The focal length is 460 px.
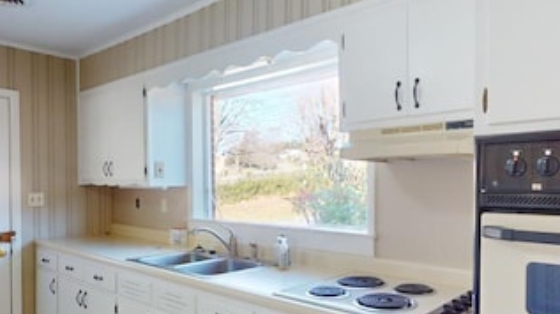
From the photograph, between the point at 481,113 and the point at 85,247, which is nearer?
the point at 481,113

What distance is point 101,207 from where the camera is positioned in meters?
4.22

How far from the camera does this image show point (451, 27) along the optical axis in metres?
1.62

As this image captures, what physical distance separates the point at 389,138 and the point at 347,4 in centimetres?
74

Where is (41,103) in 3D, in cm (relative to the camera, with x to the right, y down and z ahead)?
(-188, -42, 399)

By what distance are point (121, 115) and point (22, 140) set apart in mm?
923

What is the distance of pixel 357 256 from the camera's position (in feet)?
7.17

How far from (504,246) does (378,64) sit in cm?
93

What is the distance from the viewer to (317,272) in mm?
2265

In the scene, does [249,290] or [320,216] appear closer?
[249,290]

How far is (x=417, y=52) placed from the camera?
5.59ft

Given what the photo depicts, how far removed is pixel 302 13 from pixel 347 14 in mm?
361

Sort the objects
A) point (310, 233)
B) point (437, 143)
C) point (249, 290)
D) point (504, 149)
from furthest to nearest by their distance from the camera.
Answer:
point (310, 233), point (249, 290), point (437, 143), point (504, 149)

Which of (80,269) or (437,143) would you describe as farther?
(80,269)

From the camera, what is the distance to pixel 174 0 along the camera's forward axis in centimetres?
292

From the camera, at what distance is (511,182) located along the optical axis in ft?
3.84

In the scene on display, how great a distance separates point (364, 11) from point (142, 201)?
2.57m

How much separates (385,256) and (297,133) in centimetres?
96

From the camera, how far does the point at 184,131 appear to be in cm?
338

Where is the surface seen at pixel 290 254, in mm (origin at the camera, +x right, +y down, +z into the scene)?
(71, 541, 2484)

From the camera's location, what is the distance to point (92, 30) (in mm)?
3511

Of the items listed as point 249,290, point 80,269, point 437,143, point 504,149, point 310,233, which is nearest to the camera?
point 504,149

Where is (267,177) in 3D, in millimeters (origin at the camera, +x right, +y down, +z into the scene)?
(-58, 133, 2873)
